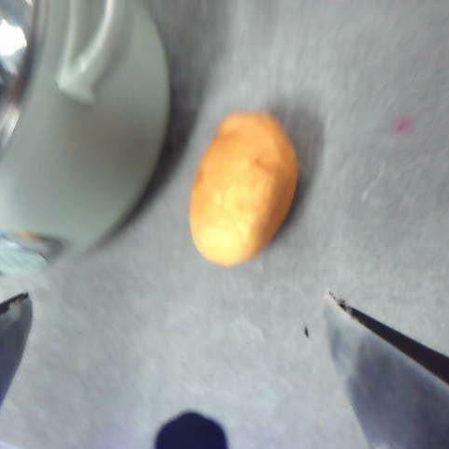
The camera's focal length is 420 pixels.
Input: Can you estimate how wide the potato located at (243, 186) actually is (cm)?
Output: 6.1
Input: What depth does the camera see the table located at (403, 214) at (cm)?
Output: 23.9
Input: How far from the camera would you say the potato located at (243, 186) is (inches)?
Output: 9.2
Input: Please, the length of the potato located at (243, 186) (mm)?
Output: 94
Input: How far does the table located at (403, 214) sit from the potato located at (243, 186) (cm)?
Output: 9.2
